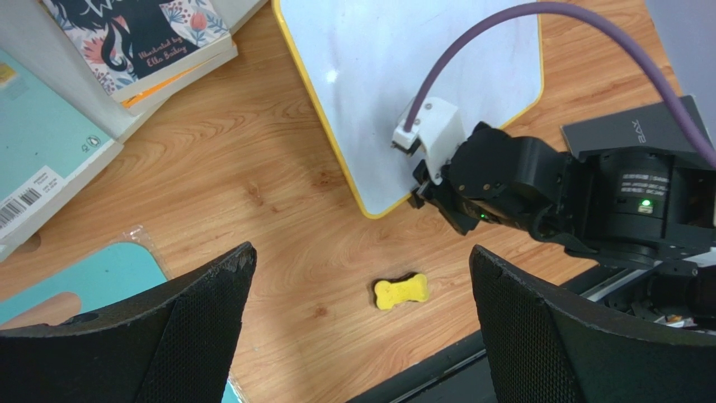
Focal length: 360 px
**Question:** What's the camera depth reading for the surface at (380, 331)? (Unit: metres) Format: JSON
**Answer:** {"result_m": 0.476}

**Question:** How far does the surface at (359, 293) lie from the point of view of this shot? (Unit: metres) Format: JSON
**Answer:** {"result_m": 0.475}

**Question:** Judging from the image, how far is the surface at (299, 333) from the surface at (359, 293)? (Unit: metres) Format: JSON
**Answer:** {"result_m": 0.090}

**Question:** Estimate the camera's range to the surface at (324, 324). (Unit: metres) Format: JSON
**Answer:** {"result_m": 0.460}

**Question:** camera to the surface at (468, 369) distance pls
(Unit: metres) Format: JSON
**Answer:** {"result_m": 0.498}

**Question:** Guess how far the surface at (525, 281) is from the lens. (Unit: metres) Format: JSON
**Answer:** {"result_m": 0.102}

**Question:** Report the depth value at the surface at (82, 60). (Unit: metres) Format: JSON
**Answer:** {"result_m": 0.368}

